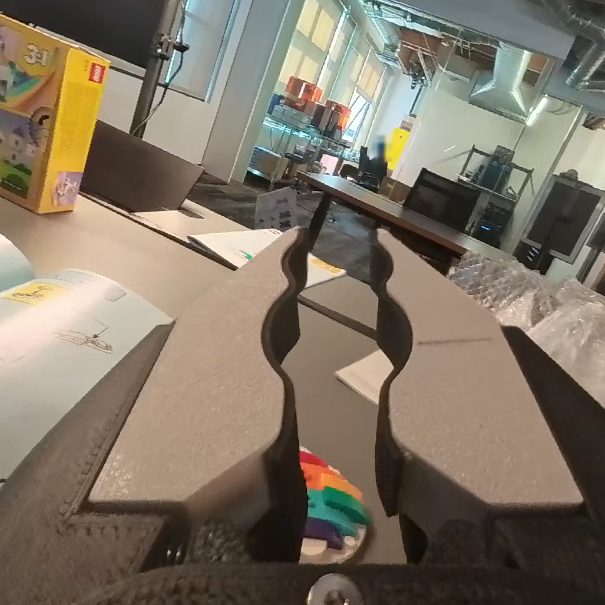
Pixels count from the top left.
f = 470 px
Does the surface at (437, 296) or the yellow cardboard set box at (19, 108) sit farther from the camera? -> The yellow cardboard set box at (19, 108).
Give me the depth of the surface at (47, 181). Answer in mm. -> 417 millimeters.
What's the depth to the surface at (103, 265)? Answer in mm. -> 376 millimeters.
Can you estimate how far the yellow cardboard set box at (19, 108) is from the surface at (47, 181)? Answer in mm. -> 61 millimeters.
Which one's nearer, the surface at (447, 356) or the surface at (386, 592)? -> The surface at (386, 592).
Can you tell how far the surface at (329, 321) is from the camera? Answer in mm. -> 443 millimeters.
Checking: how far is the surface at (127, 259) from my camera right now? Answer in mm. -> 407 millimeters.
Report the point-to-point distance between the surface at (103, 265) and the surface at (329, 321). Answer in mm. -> 195 millimeters.
